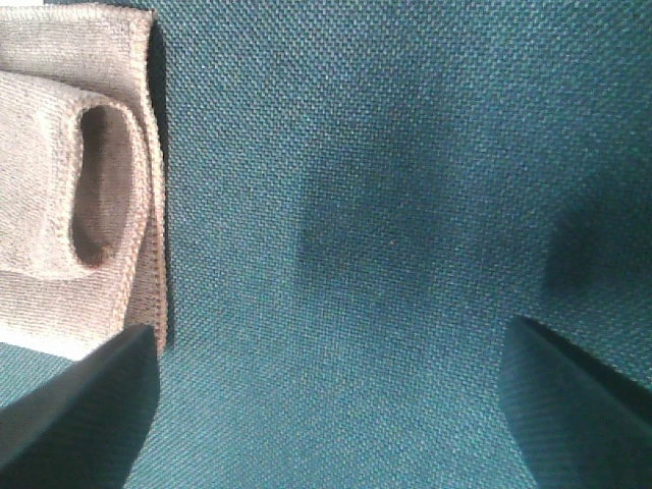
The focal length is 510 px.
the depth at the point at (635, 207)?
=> Approximately 11.7 centimeters
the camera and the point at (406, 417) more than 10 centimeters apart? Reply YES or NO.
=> YES
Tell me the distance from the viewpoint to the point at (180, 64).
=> Approximately 14.5 centimeters
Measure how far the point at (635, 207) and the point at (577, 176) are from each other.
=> Approximately 1.4 centimeters
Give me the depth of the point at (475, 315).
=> Approximately 13.4 centimeters
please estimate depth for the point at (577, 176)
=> Approximately 11.9 centimeters
